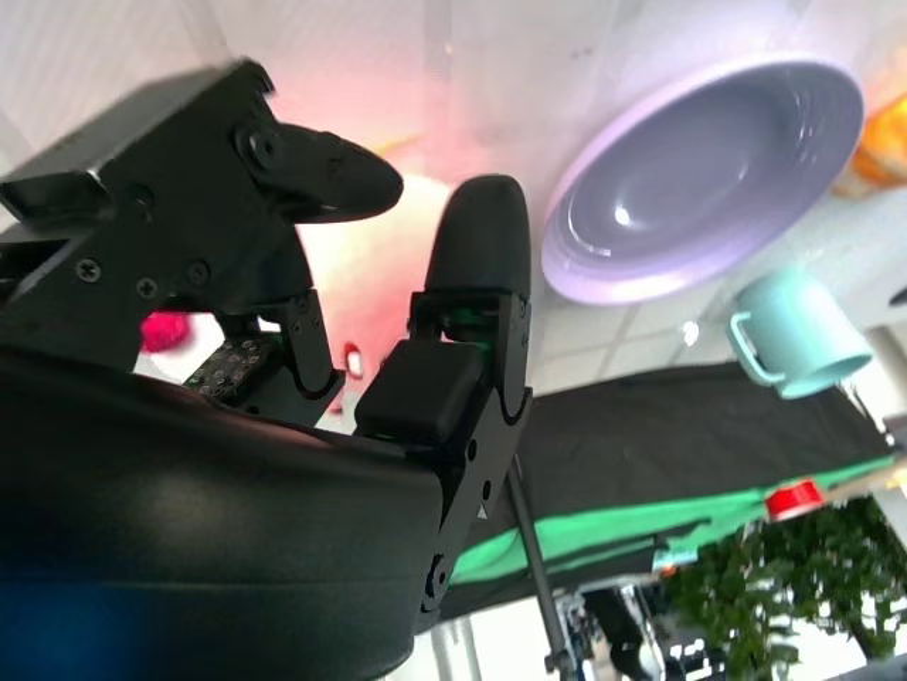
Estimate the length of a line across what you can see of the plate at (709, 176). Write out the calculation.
Real size ≈ 18.3 cm
Opposite edges: (543, 243), (862, 121)
Size in pixels = √((862 - 543)² + (243 - 121)²) = 342 px
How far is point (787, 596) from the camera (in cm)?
379.5
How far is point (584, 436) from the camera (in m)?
0.925
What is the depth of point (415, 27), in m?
0.224
